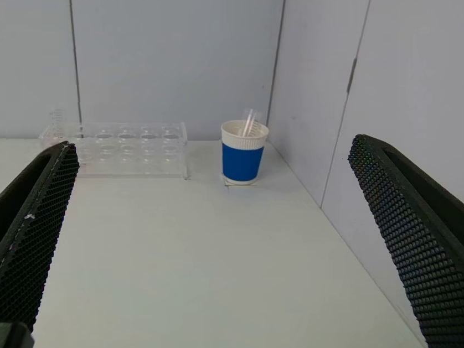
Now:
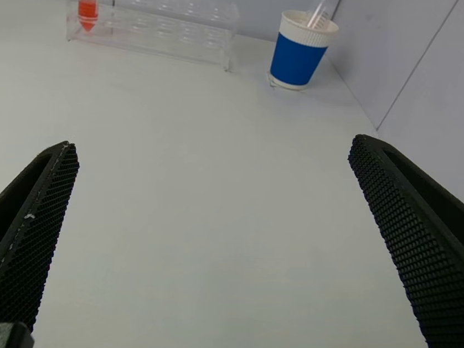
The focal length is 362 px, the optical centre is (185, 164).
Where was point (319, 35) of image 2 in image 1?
[253, 140]
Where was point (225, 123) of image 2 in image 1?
[189, 231]
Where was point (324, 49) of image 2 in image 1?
[261, 149]
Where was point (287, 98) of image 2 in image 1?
[240, 195]
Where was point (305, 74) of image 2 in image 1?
[252, 171]
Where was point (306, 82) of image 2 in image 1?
[254, 177]
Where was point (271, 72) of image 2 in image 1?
[223, 174]
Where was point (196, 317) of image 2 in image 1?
out of view
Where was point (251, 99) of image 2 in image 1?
[209, 203]
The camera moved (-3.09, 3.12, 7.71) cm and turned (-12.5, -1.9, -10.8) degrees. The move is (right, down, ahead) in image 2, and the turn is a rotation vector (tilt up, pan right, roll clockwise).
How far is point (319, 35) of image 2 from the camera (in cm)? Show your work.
Same point in image 1: (253, 140)
Lens distortion: small
With the camera's turn undone = (253, 140) rotated by (12.5, 1.9, 10.8) degrees = (279, 73)
Parallax in x = 279 − 319 = -40 px
Pixels from centre = 279 − 185 = 94 px
Depth = (focal length × move right − pixels from centre × move ahead) / parallax = (362 × (-3.09) − 94 × 7.71) / (-40) = (-1118.58 − 724.74) / (-40) = -1843.32 / (-40) = 46.1 cm
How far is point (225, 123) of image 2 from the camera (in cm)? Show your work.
Same point in image 1: (189, 231)
Lens distortion: small
With the camera's turn undone = (189, 231) rotated by (12.5, 1.9, 10.8) degrees = (196, 152)
Parallax in x = 196 − 225 = -29 px
Pixels from centre = 196 − 185 = 11 px
Depth = (focal length × move right − pixels from centre × move ahead) / parallax = (362 × (-3.09) − 11 × 7.71) / (-29) = (-1118.58 − 84.81) / (-29) = -1203.39 / (-29) = 41.5 cm
